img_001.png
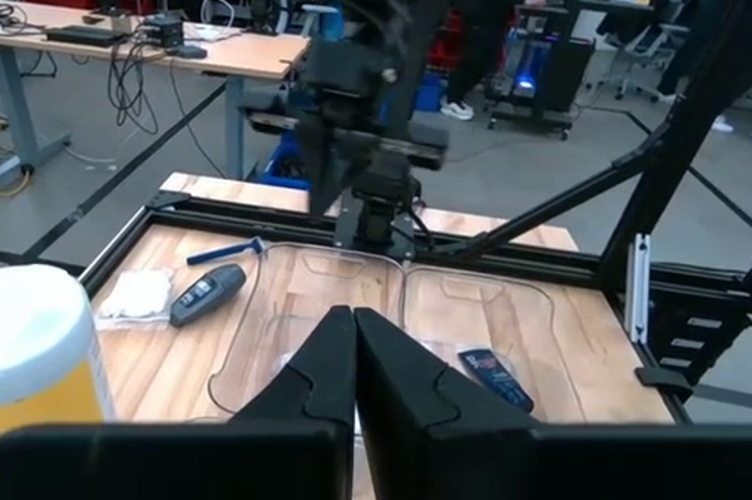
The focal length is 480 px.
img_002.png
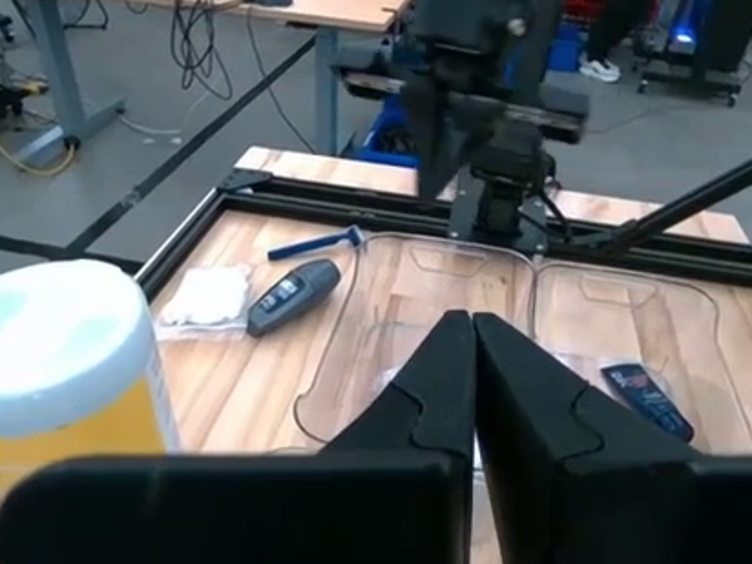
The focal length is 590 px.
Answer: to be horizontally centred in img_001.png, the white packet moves right.
